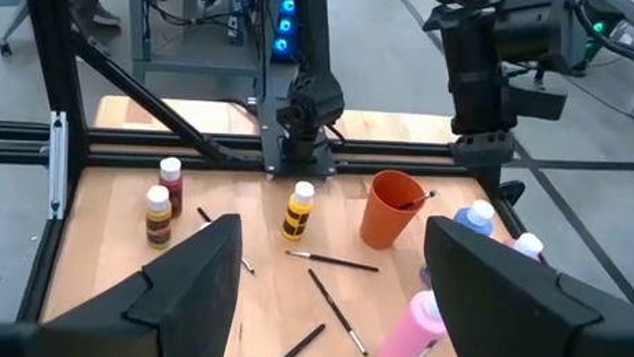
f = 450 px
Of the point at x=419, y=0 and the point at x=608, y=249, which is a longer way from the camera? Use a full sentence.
From the camera's viewpoint, the farther of the point at x=419, y=0 and the point at x=608, y=249 is the point at x=419, y=0.

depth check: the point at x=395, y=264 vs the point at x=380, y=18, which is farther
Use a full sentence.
When the point at x=395, y=264 and the point at x=380, y=18 are compared by camera distance, the farther is the point at x=380, y=18.

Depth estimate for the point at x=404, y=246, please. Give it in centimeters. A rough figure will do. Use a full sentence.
Judging by eye, the point at x=404, y=246 is 72 cm from the camera.

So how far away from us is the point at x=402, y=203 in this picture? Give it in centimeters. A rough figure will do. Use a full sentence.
The point at x=402, y=203 is at a depth of 69 cm.

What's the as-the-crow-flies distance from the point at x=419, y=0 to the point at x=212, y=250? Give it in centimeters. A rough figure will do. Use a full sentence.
Between the point at x=419, y=0 and the point at x=212, y=250, the distance is 419 cm.

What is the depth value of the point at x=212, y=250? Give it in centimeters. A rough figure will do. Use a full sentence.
From the viewpoint of this photo, the point at x=212, y=250 is 8 cm away.

